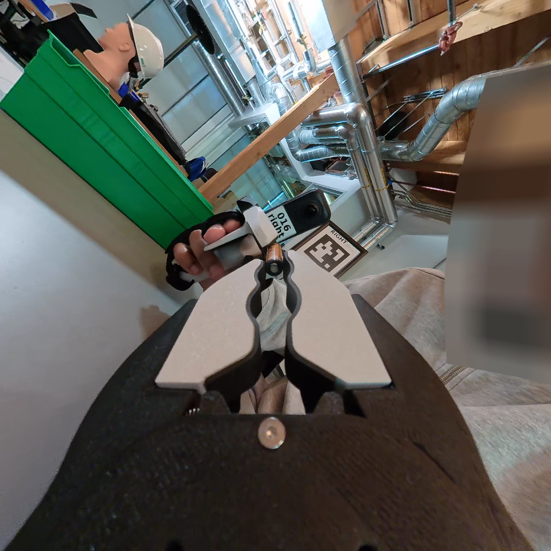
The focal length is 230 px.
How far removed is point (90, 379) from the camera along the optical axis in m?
0.130

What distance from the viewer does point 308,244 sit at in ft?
3.511

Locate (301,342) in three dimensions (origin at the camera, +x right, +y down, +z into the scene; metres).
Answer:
(0.008, 0.022, 0.075)

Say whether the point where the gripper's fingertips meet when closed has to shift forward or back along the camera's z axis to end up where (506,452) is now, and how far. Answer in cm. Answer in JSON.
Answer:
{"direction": "forward", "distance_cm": 6.4}

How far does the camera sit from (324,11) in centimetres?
199.1

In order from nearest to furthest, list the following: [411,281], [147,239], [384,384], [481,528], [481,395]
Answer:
[481,528], [384,384], [481,395], [147,239], [411,281]

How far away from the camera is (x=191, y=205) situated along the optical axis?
36.2 cm

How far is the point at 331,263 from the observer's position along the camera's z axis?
3.375ft

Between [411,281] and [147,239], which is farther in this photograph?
[411,281]

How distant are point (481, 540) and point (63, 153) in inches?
17.66

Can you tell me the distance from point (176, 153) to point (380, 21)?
9.018 ft

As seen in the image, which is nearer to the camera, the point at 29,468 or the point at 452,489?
the point at 452,489

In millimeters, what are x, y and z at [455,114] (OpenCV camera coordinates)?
(1424, -1269, 1827)

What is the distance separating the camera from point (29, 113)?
27.4 centimetres

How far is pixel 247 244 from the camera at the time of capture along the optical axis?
0.798 feet

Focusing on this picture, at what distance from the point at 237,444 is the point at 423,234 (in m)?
3.627

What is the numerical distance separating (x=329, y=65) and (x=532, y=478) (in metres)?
3.546

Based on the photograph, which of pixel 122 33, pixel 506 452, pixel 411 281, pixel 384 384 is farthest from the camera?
pixel 122 33

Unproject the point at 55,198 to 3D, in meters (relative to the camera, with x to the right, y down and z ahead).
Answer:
(-0.218, -0.077, 0.229)

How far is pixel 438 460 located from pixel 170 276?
268 millimetres

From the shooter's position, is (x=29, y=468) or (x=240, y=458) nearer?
(x=240, y=458)

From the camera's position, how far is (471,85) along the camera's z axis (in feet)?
5.315

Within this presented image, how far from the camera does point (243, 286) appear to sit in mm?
101

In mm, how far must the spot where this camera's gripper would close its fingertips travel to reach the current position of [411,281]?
354

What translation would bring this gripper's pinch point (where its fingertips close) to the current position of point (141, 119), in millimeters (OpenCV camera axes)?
(-816, -944, 1267)

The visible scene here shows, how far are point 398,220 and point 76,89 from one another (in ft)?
12.526

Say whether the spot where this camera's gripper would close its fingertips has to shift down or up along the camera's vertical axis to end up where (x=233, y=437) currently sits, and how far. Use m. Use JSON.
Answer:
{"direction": "down", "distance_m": 0.044}
